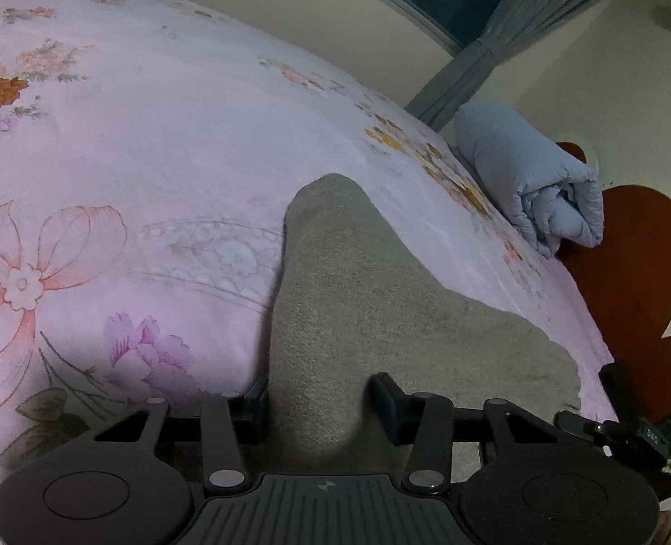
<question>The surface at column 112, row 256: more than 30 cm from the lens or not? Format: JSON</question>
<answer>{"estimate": false}</answer>
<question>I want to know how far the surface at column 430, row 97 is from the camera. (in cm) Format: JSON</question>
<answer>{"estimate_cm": 158.0}</answer>
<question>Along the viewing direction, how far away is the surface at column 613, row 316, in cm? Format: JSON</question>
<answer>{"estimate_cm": 93.0}</answer>
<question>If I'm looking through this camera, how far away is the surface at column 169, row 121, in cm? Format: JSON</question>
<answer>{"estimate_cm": 23.7}</answer>
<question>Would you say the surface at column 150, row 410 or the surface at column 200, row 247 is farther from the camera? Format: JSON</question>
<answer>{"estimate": "surface at column 200, row 247"}</answer>
